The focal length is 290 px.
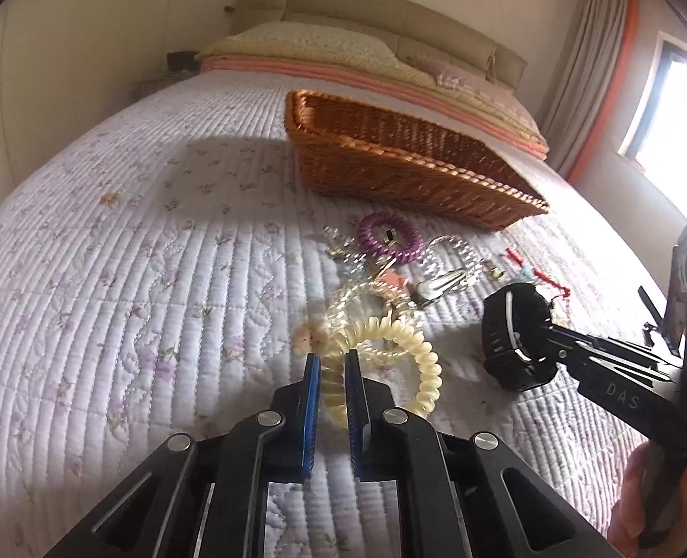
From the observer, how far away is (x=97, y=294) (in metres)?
0.124

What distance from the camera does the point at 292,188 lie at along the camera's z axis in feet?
0.804

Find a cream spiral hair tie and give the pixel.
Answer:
(400,350)

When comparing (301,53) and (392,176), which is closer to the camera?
(392,176)

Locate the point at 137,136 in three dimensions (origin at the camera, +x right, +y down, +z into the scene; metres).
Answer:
(-0.264, -0.189, 0.275)

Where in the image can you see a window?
[675,108]

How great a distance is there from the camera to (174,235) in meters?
0.171

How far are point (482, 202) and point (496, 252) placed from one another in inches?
2.11

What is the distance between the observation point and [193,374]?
0.115m

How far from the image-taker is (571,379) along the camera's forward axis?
170 millimetres

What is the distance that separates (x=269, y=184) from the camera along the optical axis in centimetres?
24.3

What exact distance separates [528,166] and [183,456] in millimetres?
1174

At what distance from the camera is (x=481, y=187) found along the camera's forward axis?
0.223 metres

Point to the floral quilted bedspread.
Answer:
[143,284]

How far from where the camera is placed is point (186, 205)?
0.641ft

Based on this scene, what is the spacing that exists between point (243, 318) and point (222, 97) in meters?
0.533

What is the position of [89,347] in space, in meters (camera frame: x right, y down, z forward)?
(-0.128, 0.033, 0.103)

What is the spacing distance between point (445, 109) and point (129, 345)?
1.352 metres

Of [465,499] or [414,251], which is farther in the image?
[414,251]

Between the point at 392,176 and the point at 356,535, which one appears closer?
the point at 356,535
